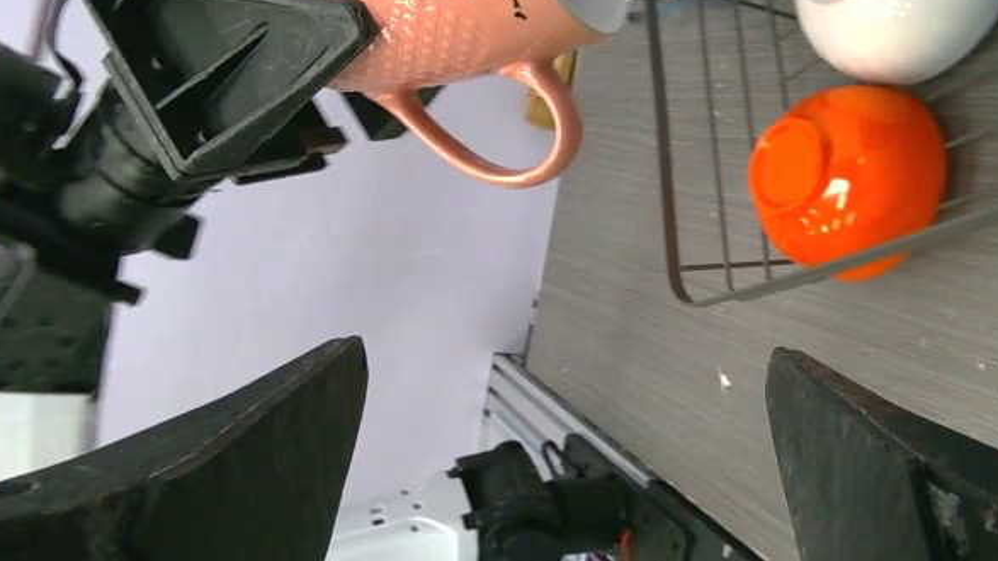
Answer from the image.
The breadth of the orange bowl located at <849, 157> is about 9.9 centimeters.
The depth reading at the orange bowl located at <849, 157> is 37.0 centimeters.
